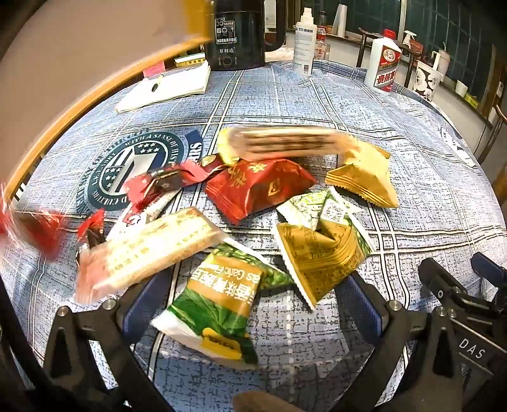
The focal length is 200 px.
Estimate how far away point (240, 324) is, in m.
0.078
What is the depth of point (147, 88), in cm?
32.6
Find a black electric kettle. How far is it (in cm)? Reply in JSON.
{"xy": [238, 46], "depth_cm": 32.4}
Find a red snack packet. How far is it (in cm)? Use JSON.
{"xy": [249, 188], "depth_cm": 11.0}
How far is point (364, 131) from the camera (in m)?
0.212
